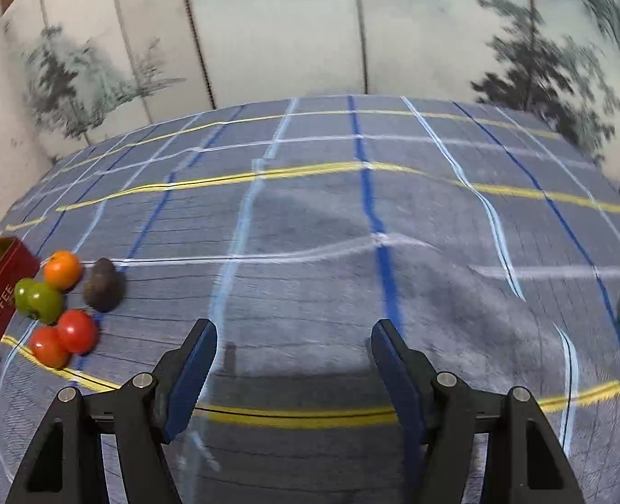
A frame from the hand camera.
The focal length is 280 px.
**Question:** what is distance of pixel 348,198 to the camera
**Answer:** About 22.8 cm.

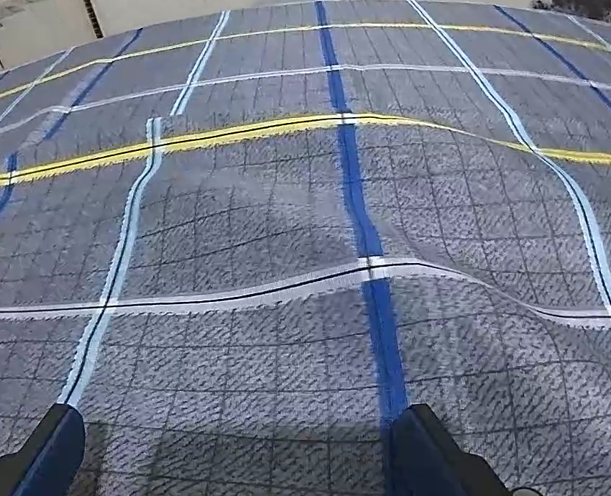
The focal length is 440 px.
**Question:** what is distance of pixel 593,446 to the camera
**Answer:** About 9.4 cm.

